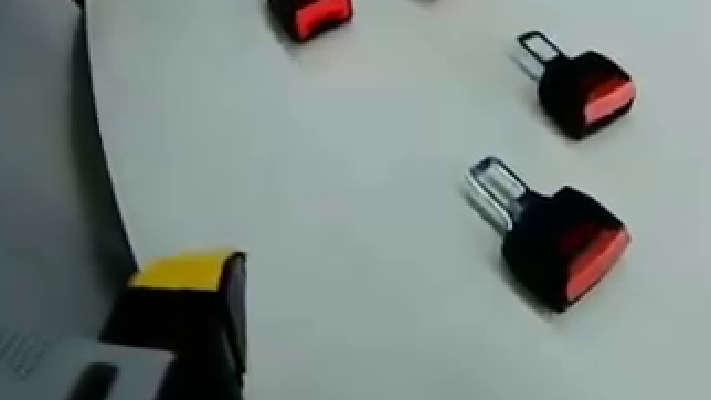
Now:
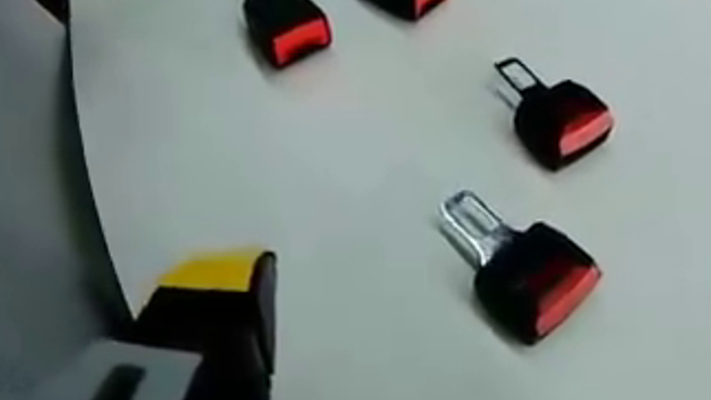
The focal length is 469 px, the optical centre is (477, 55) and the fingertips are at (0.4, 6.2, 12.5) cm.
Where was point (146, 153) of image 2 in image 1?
[163, 125]
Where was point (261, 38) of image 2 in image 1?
[282, 12]
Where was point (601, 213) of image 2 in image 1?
[627, 180]
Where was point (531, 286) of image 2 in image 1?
[560, 249]
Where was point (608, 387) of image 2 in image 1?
[638, 357]
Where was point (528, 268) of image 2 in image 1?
[557, 232]
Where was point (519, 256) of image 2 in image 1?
[546, 221]
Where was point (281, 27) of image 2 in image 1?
[303, 0]
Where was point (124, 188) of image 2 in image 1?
[139, 160]
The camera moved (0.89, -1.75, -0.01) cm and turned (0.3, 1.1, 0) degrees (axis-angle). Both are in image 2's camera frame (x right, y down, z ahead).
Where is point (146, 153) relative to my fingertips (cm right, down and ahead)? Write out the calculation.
Match in image 1: (163, 125)
Lens distortion: too large to triangulate
Depth by eye ≈ 24.5 cm
Right of the camera ≈ -21.5 cm
Down from the camera ≈ 6.4 cm
From the fingertips = (right, down, depth) − fingertips = (-21.5, 6.4, 24.5) − (0.4, 6.2, 12.5) = (-21.9, 0.2, 12.0) cm
Between the fingers? no
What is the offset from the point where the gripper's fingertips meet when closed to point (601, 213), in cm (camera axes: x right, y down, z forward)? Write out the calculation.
Match in image 1: (627, 180)
Lens distortion: too large to triangulate
Depth by eye ≈ 25.5 cm
Right of the camera ≈ 7.2 cm
Down from the camera ≈ 9.1 cm
From the fingertips = (right, down, depth) − fingertips = (7.2, 9.1, 25.5) − (0.4, 6.2, 12.5) = (6.8, 2.9, 13.0) cm
Between the fingers? no
